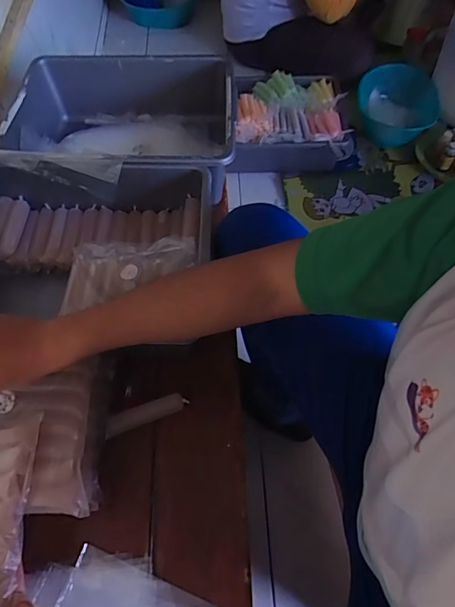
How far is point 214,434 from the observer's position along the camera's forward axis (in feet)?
1.866

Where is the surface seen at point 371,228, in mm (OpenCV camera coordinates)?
(121, -63, 353)

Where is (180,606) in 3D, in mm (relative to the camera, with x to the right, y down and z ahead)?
(-53, 339, 472)

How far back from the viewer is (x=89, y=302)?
572 millimetres

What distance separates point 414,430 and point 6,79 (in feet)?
3.435

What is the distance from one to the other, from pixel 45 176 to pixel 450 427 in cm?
63.8

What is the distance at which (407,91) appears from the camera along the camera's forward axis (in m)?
1.329

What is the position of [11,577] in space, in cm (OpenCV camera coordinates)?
(-21.4, 27.2, 41.8)

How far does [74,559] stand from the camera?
0.496 meters

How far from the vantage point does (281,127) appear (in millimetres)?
1130

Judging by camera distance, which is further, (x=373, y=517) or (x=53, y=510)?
(x=53, y=510)

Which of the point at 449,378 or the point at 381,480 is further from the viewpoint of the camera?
the point at 381,480

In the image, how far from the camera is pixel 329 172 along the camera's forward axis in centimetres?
120.4

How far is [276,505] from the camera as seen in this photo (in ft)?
2.643

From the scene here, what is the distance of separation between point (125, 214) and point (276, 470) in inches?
22.17

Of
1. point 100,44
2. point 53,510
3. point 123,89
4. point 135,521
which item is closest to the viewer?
point 53,510

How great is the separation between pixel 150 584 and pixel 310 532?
40.3 centimetres

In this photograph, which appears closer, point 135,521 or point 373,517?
point 373,517

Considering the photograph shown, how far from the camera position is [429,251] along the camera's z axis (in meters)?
0.313

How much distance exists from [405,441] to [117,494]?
366mm

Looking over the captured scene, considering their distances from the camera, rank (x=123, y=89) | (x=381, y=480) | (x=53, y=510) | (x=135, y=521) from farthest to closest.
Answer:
(x=123, y=89)
(x=135, y=521)
(x=53, y=510)
(x=381, y=480)

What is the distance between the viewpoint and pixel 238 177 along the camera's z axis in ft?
3.855

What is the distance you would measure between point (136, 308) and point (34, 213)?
387 mm
